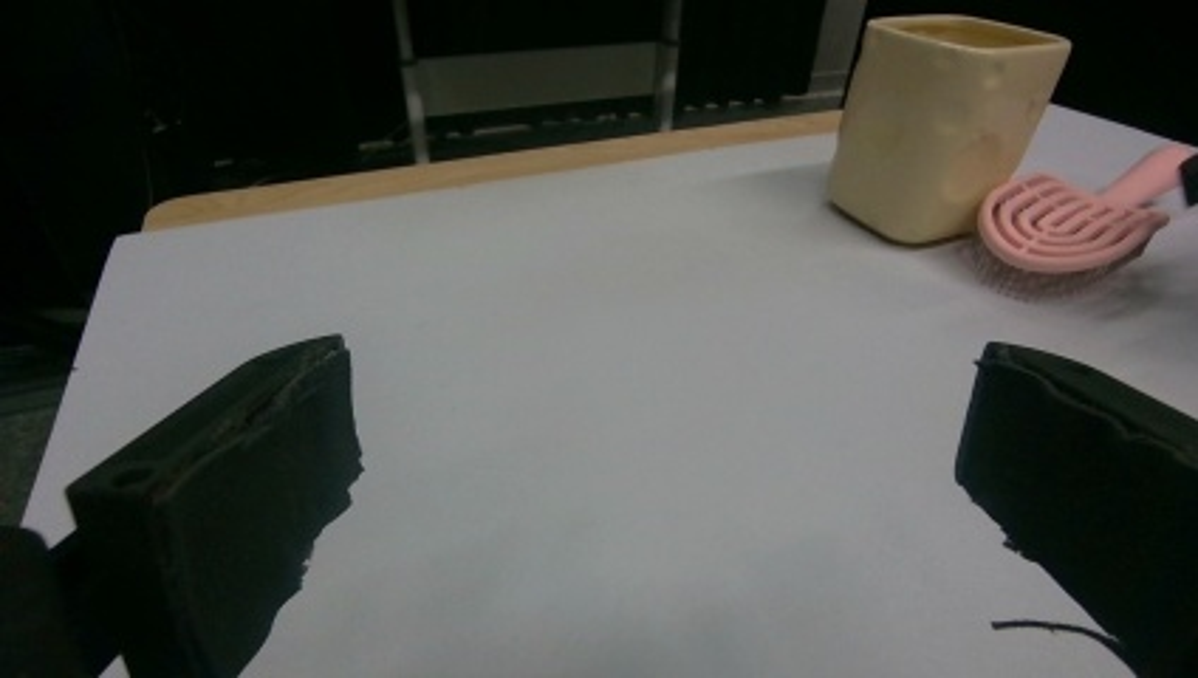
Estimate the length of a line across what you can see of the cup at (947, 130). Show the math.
True size: about 10.1 cm
Opposite edges: (844, 102), (1024, 151)
Size in the image = sqrt((1024 - 844)^2 + (151 - 102)^2) = 187 px
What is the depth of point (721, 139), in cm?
55.7
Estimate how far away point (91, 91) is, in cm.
107.2
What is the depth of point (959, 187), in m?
0.34
